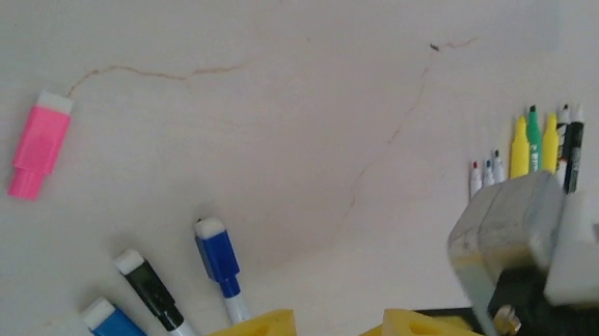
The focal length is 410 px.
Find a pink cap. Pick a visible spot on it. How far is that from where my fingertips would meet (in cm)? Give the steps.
Where the fingertips would meet: pixel (339, 329), depth ≈ 9.4 cm
Pink cap: pixel (40, 149), depth ≈ 15.2 cm
Forward = object depth - fingertip depth = 15.2 - 9.4 = 5.8 cm
Right of the fingertips ≈ -11.2 cm
Down from the fingertips ≈ -4.5 cm
Total distance = √(forward² + right² + down²) = √(5.8² + (-11.2)² + (-4.5)²) = 13.4 cm
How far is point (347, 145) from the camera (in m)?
0.26
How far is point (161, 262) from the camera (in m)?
0.19
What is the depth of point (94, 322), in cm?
16.4
